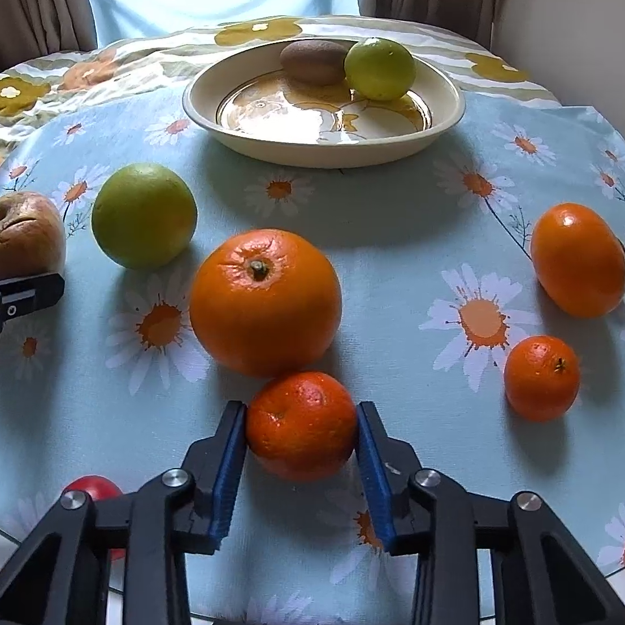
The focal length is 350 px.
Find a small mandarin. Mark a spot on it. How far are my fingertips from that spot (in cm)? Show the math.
Where the fingertips would meet: pixel (300, 420), depth ≈ 12.9 cm
Small mandarin: pixel (301, 425), depth ≈ 10.2 cm
Ahead = object depth - fingertip depth = 10.2 - 12.9 = -2.7 cm
Right of the fingertips ≈ 0.0 cm
Down from the fingertips ≈ -0.6 cm
Straight-line distance = sqrt(ahead^2 + right^2 + down^2) = sqrt((-2.7)^2 + 0.0^2 + (-0.6)^2) = 2.8 cm
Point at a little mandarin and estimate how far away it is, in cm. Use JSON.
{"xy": [543, 377], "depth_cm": 10.7}
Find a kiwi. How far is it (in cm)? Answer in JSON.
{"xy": [312, 62], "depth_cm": 21.6}
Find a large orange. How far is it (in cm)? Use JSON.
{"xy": [266, 301], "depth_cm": 11.0}
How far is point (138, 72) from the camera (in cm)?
68.6
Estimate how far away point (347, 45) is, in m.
0.238
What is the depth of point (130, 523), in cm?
6.1
